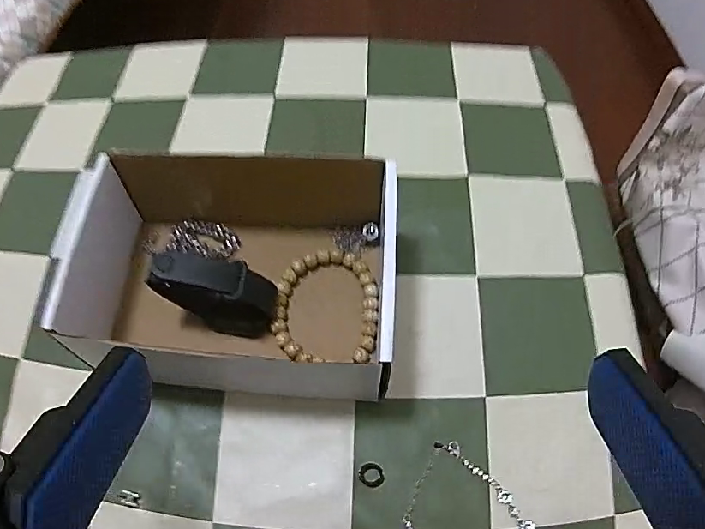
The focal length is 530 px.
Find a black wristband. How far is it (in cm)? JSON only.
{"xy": [235, 301], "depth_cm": 28.1}
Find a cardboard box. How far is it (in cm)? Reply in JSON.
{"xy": [283, 204], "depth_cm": 33.4}
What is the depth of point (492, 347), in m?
0.307
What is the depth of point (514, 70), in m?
0.455
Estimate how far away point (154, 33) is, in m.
1.191
